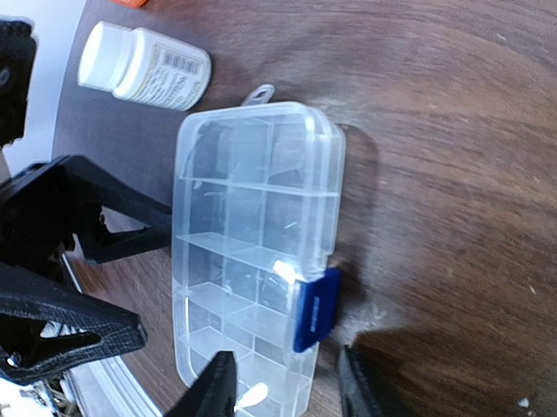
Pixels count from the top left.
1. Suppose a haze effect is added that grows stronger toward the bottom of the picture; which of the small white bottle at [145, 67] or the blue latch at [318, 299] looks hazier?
The blue latch
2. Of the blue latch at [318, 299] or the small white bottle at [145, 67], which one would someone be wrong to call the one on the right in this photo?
The small white bottle
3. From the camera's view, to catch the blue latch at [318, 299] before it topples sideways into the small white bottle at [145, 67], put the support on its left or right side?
Left
